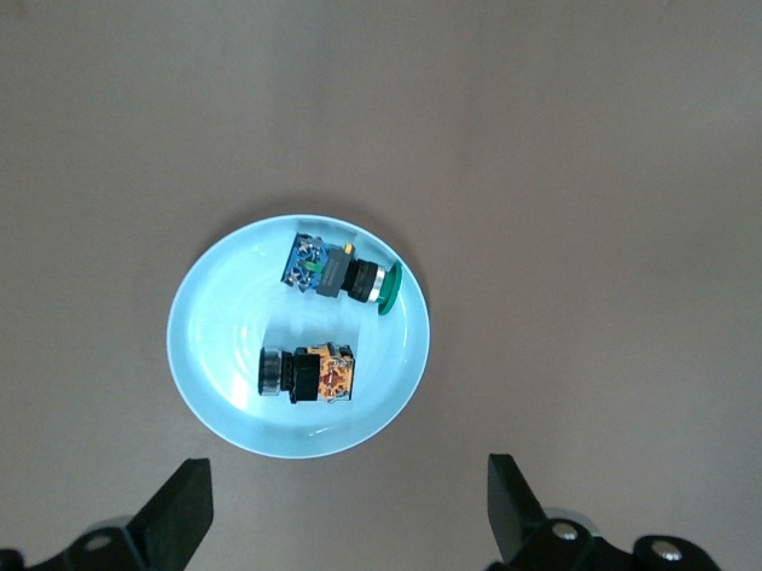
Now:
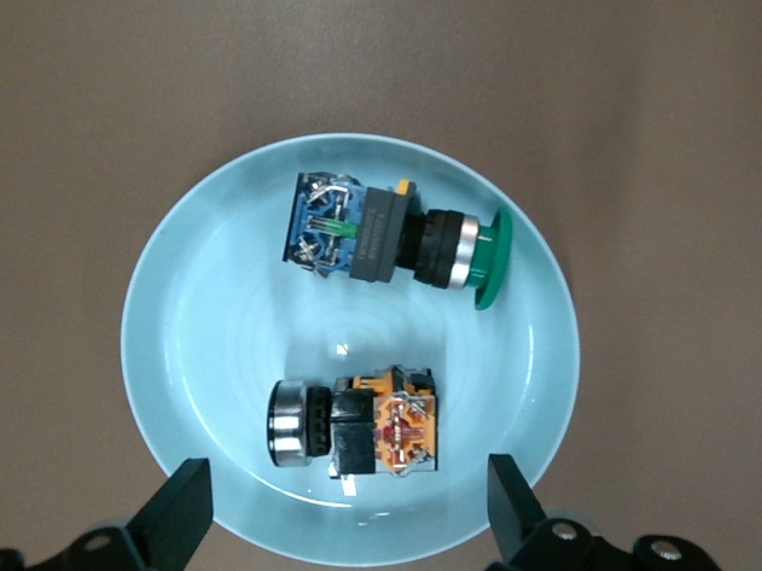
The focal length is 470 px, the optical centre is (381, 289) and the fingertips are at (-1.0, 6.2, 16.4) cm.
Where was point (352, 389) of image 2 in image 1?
[307, 354]
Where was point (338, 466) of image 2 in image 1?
[296, 396]
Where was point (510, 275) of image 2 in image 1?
[398, 298]
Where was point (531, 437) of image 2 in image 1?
[400, 387]
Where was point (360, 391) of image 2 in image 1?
[312, 355]
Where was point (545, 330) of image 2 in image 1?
[413, 328]
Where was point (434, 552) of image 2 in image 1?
[343, 449]
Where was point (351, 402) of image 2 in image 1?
[307, 361]
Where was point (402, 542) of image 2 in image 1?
[324, 445]
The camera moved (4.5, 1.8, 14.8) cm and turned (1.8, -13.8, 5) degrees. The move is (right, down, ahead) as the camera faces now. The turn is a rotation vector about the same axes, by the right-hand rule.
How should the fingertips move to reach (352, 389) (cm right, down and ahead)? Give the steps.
Same point in image 1: (307, 354)
Lens distortion: small
With the camera's turn undone = (307, 354) rotated by (-1.8, 13.8, -5) degrees = (427, 370)
Disparity in x = 427 - 352 = 75 px
Pixels from centre = 427 - 381 = 46 px
Depth = (focal length * move right - pixels from centre * move ahead) / disparity = (470 * 4.5 - 46 * 14.8) / 75 = (2115 - 680.8) / 75 = 1434.2 / 75 = 19.1 cm
Right of the camera = (x - centre x) * depth / focal length = (352 - 381) * 19.1 / 470 = -1.2 cm
Down from the camera = (y - centre y) * depth / focal length = (389 - 289) * 19.1 / 470 = 4.1 cm
From the fingertips = (right, down, depth) - fingertips = (-1.2, 4.1, 19.1) - (-1.0, 6.2, 16.4) = (-0.2, -2.1, 2.7) cm
Between the fingers? no
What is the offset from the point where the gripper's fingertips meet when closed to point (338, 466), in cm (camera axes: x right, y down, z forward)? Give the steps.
Same point in image 1: (296, 396)
Lens distortion: small
With the camera's turn undone = (296, 396) rotated by (-1.8, 13.8, -5) degrees = (420, 412)
Disparity in x = 420 - 338 = 82 px
Pixels from centre = 420 - 381 = 39 px
Depth = (focal length * move right - pixels from centre * move ahead) / disparity = (470 * 4.5 - 39 * 14.8) / 82 = (2115 - 577.2) / 82 = 1537.8 / 82 = 18.8 cm
Right of the camera = (x - centre x) * depth / focal length = (338 - 381) * 18.8 / 470 = -1.7 cm
Down from the camera = (y - centre y) * depth / focal length = (466 - 289) * 18.8 / 470 = 7.1 cm
From the fingertips = (right, down, depth) - fingertips = (-1.7, 7.1, 18.8) - (-1.0, 6.2, 16.4) = (-0.7, 0.9, 2.4) cm
Between the fingers? no
